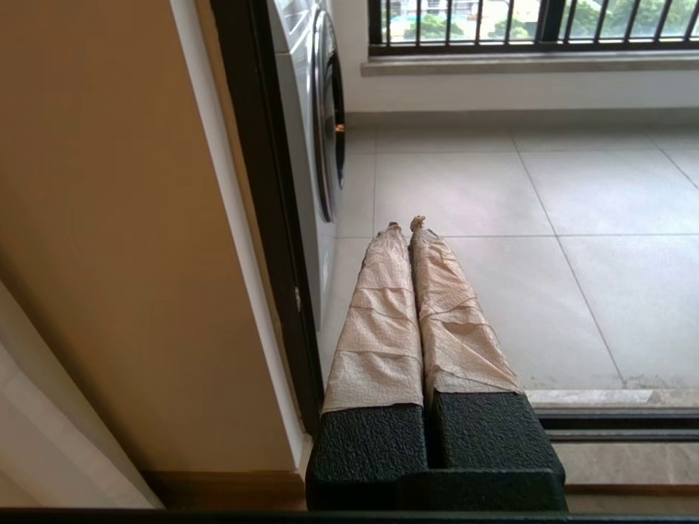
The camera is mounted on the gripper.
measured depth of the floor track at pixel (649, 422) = 100.9 cm.
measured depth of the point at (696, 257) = 151.5 cm.
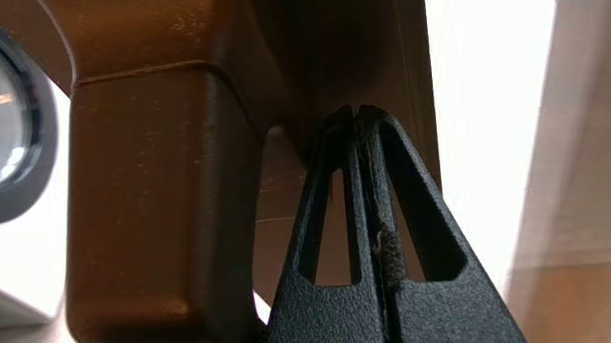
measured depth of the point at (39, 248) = 120.6 cm.
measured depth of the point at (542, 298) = 113.5 cm.
